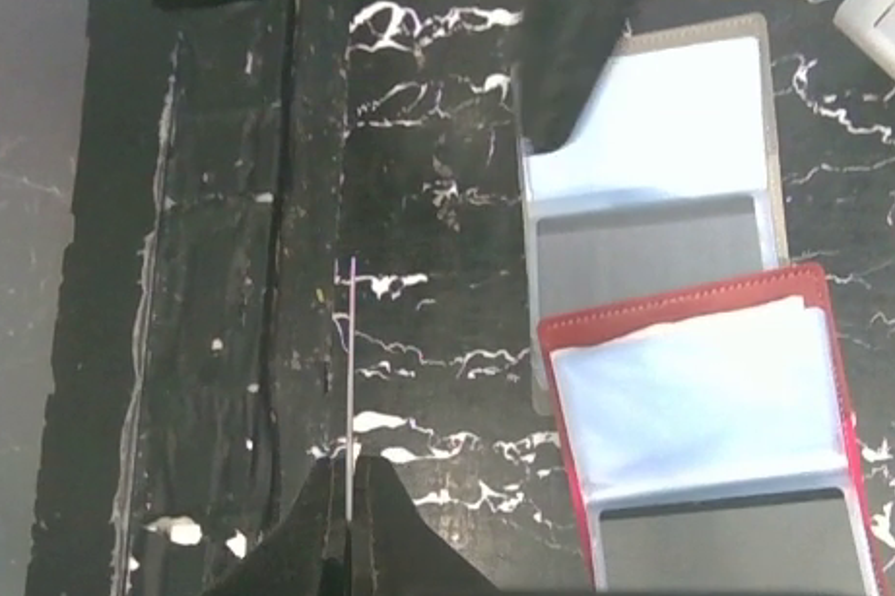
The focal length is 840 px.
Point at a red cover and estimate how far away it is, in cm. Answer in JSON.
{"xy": [583, 329], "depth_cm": 31.9}
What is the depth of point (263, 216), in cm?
41.9
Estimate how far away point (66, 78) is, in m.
0.473
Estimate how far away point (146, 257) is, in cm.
43.3
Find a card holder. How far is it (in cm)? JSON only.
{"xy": [709, 431], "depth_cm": 30.8}
